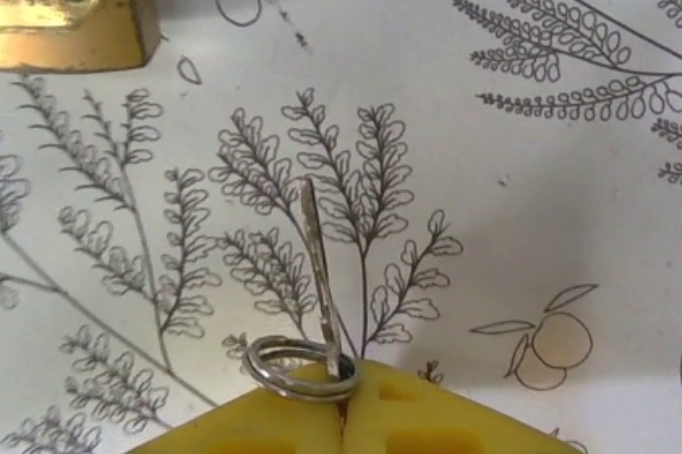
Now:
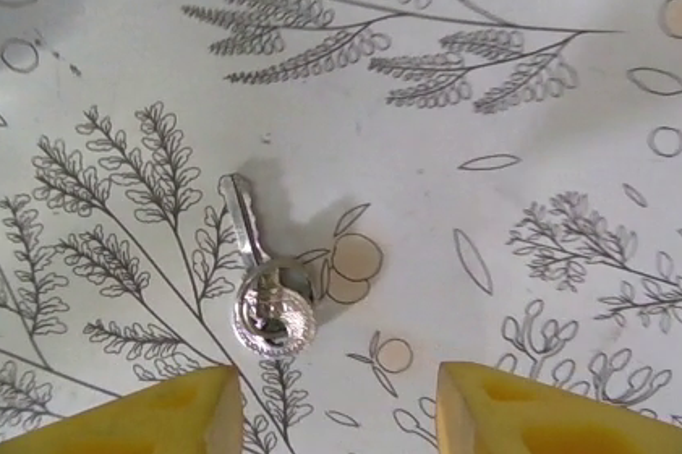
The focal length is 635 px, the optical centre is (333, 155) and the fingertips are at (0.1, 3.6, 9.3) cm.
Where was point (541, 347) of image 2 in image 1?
out of view
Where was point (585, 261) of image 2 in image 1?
out of view
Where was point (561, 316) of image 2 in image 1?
out of view
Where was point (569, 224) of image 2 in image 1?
out of view
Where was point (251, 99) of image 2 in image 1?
[501, 130]
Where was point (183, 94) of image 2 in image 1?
[421, 103]
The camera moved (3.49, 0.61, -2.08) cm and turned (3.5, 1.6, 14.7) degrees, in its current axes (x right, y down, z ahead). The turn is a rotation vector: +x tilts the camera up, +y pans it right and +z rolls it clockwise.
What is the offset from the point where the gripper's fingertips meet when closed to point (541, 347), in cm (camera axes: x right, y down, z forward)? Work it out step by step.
Match in image 1: out of view, so can't triangulate
Estimated depth: about 12.0 cm
Right of the camera = (x - centre x) * depth / focal length = (541 - 333) * 12.0 / 635 = 3.9 cm
Down from the camera = (y - centre y) * depth / focal length = (347 - 155) * 12.0 / 635 = 3.6 cm
From the fingertips = (right, down, depth) - fingertips = (3.9, 3.6, 12.0) - (0.1, 3.6, 9.3) = (3.8, 0.0, 2.7) cm
Between the fingers? no
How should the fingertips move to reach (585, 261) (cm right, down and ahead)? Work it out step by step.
Match in image 1: out of view, so can't triangulate
Estimated depth: about 11.8 cm
Right of the camera = (x - centre x) * depth / focal length = (585 - 333) * 11.8 / 635 = 4.7 cm
Down from the camera = (y - centre y) * depth / focal length = (261 - 155) * 11.8 / 635 = 2.0 cm
From the fingertips = (right, down, depth) - fingertips = (4.7, 2.0, 11.8) - (0.1, 3.6, 9.3) = (4.6, -1.6, 2.5) cm
Between the fingers? no
